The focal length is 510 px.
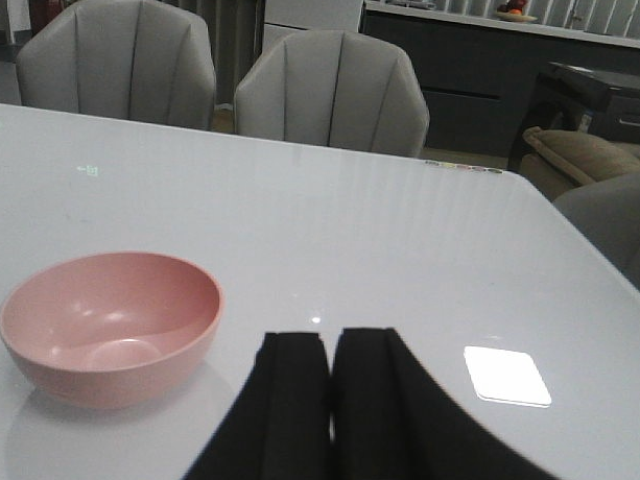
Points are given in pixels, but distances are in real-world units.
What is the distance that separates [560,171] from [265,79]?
83.9cm

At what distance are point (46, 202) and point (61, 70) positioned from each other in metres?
0.85

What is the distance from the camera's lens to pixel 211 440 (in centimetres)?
8.3

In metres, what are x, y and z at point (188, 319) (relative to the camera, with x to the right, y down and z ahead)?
(-0.097, 0.059, 0.382)

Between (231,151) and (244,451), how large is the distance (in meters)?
0.77

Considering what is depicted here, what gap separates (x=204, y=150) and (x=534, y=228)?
497mm

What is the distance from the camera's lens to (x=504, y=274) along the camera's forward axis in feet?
1.84

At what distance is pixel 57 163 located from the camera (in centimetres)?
68.6

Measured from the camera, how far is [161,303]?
0.39 meters

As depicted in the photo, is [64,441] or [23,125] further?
[23,125]

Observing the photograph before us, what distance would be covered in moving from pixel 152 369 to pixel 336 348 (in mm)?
208

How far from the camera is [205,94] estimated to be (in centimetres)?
123.4

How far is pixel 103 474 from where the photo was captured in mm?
290

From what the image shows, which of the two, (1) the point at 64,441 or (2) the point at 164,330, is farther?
(2) the point at 164,330

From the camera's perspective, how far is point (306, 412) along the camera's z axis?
91mm

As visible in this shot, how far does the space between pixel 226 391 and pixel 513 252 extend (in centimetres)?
40.3

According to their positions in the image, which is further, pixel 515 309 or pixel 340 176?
pixel 340 176

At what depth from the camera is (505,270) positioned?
0.57m

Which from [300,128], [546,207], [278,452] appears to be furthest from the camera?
[300,128]

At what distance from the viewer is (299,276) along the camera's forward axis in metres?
0.51

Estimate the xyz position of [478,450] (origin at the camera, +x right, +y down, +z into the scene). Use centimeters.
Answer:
(2.3, 3.1, 7.6)

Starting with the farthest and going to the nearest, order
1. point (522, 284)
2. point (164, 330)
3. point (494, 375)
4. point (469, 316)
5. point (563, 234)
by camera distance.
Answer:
point (563, 234)
point (522, 284)
point (469, 316)
point (494, 375)
point (164, 330)

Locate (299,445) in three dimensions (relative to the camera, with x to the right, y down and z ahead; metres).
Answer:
(-0.003, 0.033, 0.083)
